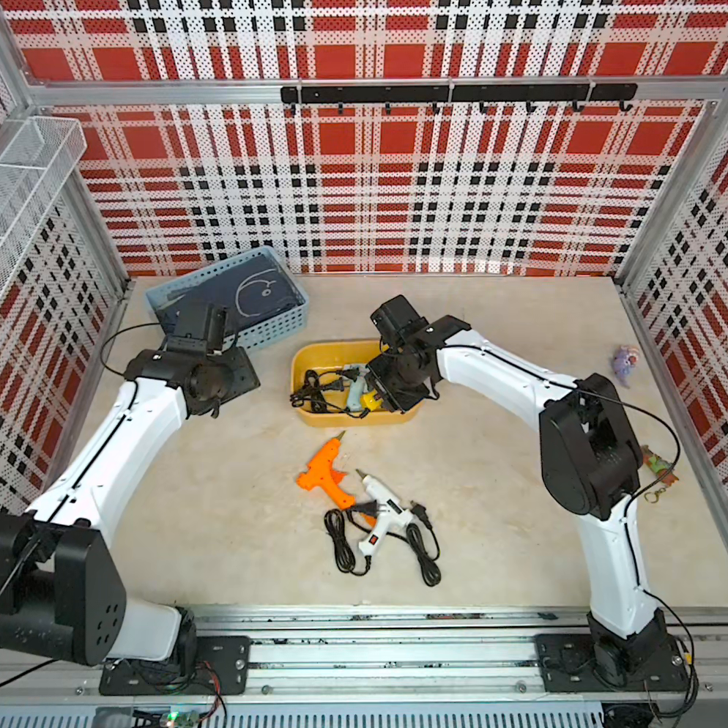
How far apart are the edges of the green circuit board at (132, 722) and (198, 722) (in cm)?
11.0
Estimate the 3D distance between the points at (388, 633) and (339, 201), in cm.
80.2
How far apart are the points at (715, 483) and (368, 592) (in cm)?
66.8
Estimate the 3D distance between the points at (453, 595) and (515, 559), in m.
0.123
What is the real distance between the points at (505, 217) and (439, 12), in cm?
47.1
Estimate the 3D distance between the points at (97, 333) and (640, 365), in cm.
116.0
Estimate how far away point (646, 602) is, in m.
0.639
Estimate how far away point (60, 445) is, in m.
1.025
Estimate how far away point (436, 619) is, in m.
0.817
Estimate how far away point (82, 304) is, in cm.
113.4
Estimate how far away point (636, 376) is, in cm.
106.2
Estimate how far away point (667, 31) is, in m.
0.861
